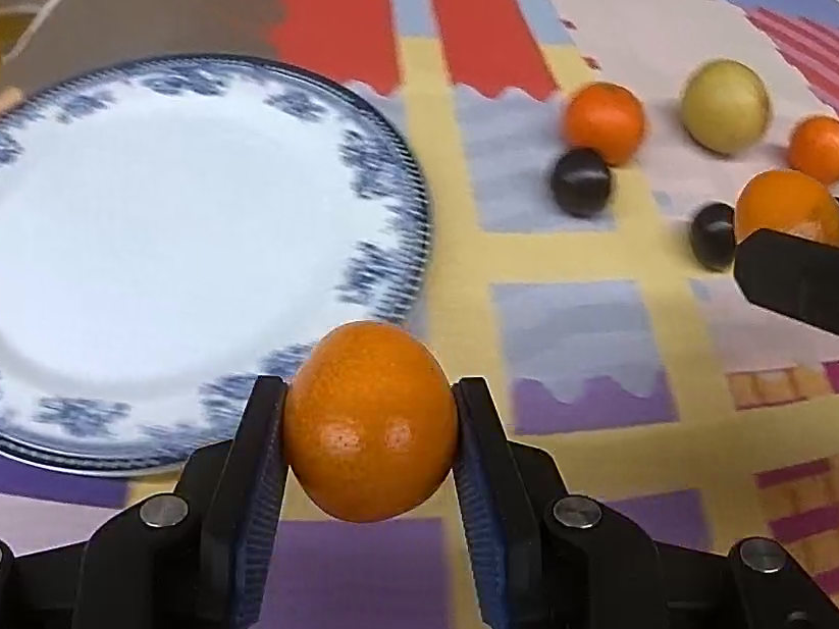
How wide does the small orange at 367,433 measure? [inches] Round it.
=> 1 inch
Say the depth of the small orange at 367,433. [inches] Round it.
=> 4 inches
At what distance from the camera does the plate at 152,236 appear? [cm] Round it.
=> 23 centimetres
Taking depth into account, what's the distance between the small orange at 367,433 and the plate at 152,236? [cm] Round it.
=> 16 centimetres
